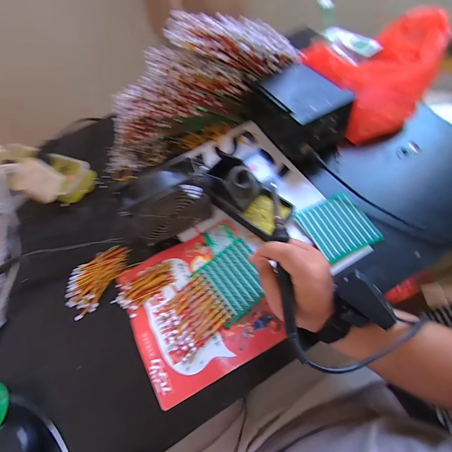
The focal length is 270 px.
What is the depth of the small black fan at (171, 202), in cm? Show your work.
Endpoints: (118, 212), (207, 169)
Actual size ~ 15.0 cm
Size in the image = sqrt((207 - 118)**2 + (212 - 169)**2) = 99 px
Depth = focal length * actual size / size in the image = 270 * 15.0 / 99 = 40.9 cm
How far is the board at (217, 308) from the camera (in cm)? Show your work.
Endpoints: (163, 337), (253, 266)
Actual size ~ 16.7 cm
Size in the image = sqrt((253 - 163)**2 + (337 - 266)**2) = 115 px
Depth = focal length * actual size / size in the image = 270 * 16.7 / 115 = 39.2 cm
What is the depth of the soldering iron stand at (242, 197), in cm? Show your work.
Endpoints: (209, 169), (275, 227)
Actual size ~ 14.0 cm
Size in the image = sqrt((275 - 209)**2 + (227 - 169)**2) = 88 px
Depth = focal length * actual size / size in the image = 270 * 14.0 / 88 = 43.0 cm
